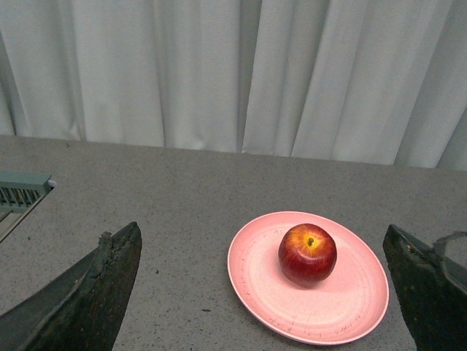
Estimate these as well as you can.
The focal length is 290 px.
Q1. Operator question: is the plate at (357, 308) on the right of the gripper?
[1] Yes
[2] No
A1. [1]

Q2. What is the distance that the fingertips are from the apple at (306, 253)?
[1] 6.0 inches
[2] 11.8 inches
[3] 8.4 inches
A2. [2]

Q3. From the wrist camera's point of view, how high or low is the plate at (357, 308) relative to the gripper's aim?
[1] up 10.8 inches
[2] down 10.8 inches
A3. [2]

